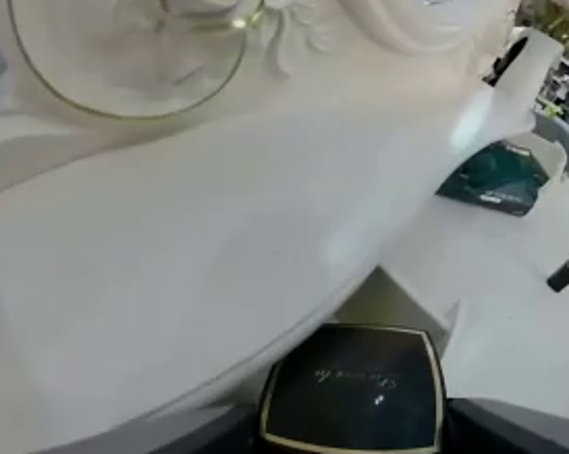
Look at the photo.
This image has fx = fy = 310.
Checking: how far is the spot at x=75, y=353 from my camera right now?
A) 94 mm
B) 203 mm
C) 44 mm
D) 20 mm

A

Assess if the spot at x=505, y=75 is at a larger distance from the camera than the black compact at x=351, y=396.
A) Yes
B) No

A

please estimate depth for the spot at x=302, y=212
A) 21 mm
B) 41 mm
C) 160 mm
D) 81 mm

C

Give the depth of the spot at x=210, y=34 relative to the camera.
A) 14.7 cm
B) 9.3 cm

A

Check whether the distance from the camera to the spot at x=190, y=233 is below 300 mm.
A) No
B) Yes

B

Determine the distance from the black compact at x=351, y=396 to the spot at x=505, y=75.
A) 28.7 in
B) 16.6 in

A

